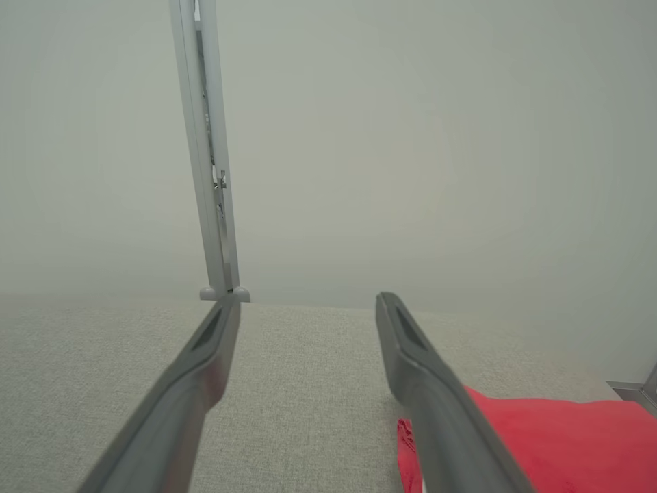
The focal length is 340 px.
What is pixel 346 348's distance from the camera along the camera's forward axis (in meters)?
0.37

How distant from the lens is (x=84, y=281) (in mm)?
766

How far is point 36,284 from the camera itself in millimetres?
776

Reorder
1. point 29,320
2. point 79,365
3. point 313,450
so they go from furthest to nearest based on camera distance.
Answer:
point 29,320 → point 79,365 → point 313,450

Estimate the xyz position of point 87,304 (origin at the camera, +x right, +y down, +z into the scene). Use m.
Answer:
(-0.338, 0.080, 0.441)

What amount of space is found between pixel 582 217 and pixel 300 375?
624 mm

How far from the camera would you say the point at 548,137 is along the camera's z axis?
61.4 cm

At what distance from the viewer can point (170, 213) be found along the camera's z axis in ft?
2.29

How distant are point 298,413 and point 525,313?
631mm

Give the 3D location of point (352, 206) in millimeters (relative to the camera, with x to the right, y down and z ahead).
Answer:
(45, -79, 682)

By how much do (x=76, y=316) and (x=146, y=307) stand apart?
86mm

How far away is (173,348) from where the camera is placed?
34.5cm

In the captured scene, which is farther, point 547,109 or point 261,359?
point 547,109

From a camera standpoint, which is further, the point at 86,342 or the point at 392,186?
the point at 392,186

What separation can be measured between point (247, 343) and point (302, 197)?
38.2cm

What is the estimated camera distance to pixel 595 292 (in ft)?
2.30

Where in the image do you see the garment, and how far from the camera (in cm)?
(577, 445), 21.1 cm

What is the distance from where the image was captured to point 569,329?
2.408ft
